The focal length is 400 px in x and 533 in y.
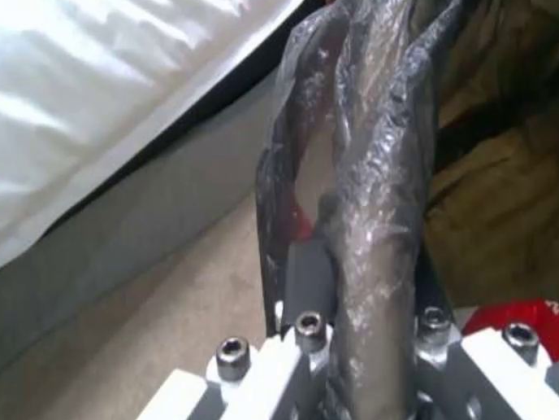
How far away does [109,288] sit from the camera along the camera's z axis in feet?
2.532

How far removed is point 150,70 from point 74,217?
22.6 centimetres

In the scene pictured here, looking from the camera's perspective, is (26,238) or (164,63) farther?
(164,63)

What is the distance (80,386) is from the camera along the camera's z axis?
635 mm

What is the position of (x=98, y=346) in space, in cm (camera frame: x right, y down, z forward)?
(-30.5, 17.3, 69.7)

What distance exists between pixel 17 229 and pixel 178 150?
1.140 ft

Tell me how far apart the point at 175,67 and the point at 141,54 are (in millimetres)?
67

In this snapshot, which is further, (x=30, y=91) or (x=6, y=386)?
(x=6, y=386)

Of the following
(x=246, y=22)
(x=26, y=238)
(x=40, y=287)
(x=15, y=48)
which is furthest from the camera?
(x=246, y=22)

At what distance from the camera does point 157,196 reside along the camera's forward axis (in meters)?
0.786

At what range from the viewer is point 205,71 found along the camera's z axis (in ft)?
2.408

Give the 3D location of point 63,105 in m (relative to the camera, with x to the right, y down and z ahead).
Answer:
(-0.258, -0.094, 0.499)

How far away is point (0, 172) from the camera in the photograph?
1.403 ft

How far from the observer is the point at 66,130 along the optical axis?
1.652 feet

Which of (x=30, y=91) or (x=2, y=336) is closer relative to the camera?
(x=30, y=91)

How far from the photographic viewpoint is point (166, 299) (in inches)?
30.21

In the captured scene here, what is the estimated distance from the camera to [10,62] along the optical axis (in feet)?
1.387

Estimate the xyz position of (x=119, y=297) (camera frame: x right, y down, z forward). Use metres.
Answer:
(-0.300, 0.124, 0.773)

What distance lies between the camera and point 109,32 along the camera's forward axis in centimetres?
55.9

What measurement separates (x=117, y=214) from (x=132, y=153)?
152 millimetres

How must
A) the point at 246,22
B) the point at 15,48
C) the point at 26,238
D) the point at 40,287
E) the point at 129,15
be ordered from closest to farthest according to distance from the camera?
the point at 15,48
the point at 26,238
the point at 129,15
the point at 40,287
the point at 246,22

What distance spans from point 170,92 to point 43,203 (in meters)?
0.239

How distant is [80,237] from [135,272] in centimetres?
13.0
